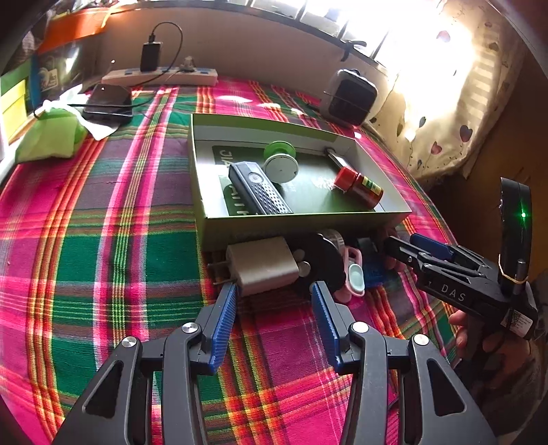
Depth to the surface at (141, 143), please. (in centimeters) 18.5
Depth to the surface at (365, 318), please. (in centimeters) 15.4
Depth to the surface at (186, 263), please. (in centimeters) 13.4
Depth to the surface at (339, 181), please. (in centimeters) 23.4
